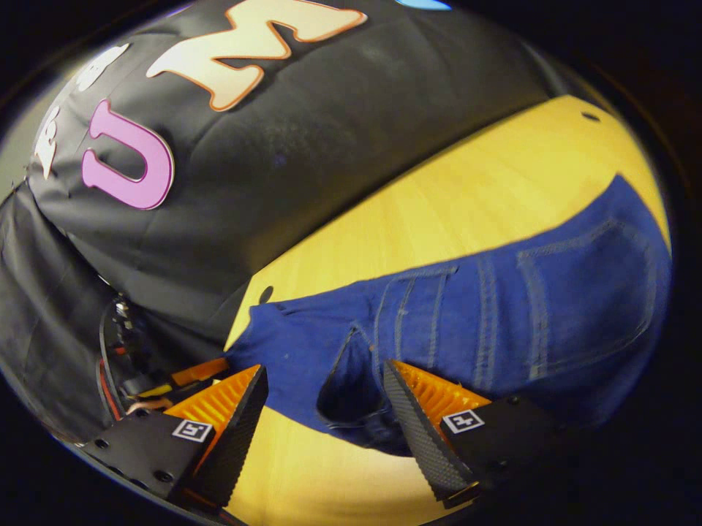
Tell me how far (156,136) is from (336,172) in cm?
37.2

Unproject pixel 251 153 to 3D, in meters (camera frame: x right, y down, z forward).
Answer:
(-0.171, -0.226, 0.351)

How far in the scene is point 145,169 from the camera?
314 mm

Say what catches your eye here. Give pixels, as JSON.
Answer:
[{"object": "back pocket", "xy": [585, 293]}, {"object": "waist", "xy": [365, 388]}]

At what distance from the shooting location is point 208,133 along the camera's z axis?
0.30 m

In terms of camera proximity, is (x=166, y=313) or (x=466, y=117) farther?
(x=166, y=313)

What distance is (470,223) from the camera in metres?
0.26

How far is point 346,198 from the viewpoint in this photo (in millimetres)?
452

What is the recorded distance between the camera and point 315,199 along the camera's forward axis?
0.45 m

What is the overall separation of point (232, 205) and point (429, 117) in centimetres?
43.0

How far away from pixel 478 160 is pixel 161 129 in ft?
1.87

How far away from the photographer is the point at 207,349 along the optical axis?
78.4 cm

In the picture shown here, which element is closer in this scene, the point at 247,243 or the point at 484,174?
the point at 484,174

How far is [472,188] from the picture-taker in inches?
11.44

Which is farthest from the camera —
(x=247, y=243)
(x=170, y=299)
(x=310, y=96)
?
(x=170, y=299)

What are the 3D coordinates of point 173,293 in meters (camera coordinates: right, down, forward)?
(-0.607, 0.117, 0.640)

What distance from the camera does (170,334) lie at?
71.0 cm

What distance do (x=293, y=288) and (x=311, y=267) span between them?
0.06 m
